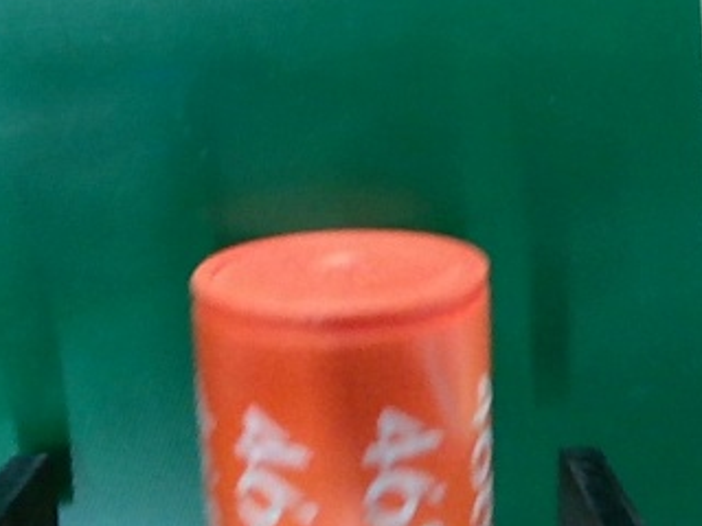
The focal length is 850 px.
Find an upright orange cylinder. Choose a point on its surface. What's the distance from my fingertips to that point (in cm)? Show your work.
Where the fingertips would meet: pixel (313, 470), depth ≈ 16.4 cm
Upright orange cylinder: pixel (343, 439), depth ≈ 11.8 cm
Forward = object depth - fingertip depth = 11.8 - 16.4 = -4.6 cm
Right of the fingertips ≈ 0.7 cm
Down from the fingertips ≈ -2.2 cm
Straight-line distance = sqrt(forward^2 + right^2 + down^2) = sqrt((-4.6)^2 + 0.7^2 + (-2.2)^2) = 5.1 cm
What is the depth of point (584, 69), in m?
0.154
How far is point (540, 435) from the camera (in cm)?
16.4
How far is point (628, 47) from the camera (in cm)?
15.5
